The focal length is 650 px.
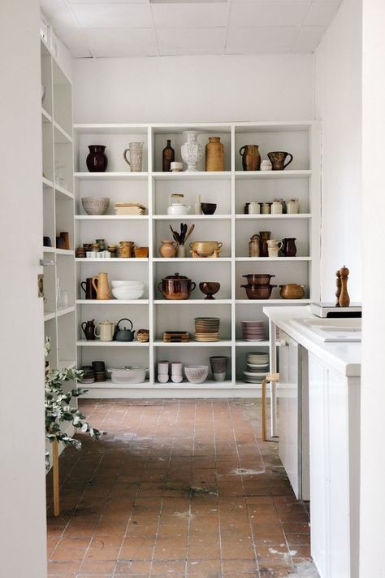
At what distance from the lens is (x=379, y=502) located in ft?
4.09

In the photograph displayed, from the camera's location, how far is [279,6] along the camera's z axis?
4.77 metres

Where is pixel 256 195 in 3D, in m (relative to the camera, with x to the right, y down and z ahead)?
(0.58, -0.84, 5.89)

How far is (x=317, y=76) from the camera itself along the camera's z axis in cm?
562

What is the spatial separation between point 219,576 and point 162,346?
11.6ft

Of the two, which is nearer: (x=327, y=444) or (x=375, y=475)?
(x=375, y=475)

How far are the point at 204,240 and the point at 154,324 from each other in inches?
35.5

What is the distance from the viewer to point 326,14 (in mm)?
4930

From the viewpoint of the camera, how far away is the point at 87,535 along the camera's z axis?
282 centimetres

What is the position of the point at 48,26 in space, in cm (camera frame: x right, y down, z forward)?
(-114, -208, 516)

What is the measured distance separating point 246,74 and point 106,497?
402cm

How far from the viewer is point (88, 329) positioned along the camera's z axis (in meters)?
5.73

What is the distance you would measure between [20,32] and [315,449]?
1.64m

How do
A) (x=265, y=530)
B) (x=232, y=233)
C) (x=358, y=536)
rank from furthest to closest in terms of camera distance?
(x=232, y=233)
(x=265, y=530)
(x=358, y=536)

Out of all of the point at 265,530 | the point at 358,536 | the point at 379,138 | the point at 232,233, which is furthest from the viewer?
the point at 232,233

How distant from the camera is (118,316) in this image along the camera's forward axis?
5.98 m

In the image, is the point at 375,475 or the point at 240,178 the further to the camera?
the point at 240,178

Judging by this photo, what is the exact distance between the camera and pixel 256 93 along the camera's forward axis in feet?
19.1

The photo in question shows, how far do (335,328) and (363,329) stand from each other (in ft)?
4.80

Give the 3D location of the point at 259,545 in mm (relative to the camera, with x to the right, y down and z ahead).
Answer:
(277, 1063, 2697)

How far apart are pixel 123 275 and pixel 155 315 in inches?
19.1

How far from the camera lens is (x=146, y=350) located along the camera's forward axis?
596 centimetres

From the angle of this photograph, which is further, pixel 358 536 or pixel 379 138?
pixel 358 536
